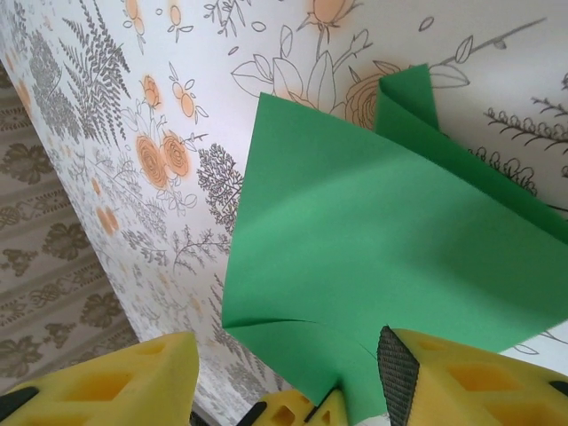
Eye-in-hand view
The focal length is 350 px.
Test item: indicate whether the orange flower @ <151, 160> is located left or right of the gripper.
Left.

Is the green sheet @ <454, 266> further left than the gripper is?
Nope.

Vertically, in the tool's frame, how far is it from the tool tip's line to the green sheet @ <454, 266> in centimeters?
Up: 1.5 centimetres.

Determine the vertical component, in the gripper camera image, of the orange flower @ <151, 160>'s offset from the gripper's pointing line. Give it in centimeters.
Up: 0.1 centimetres.

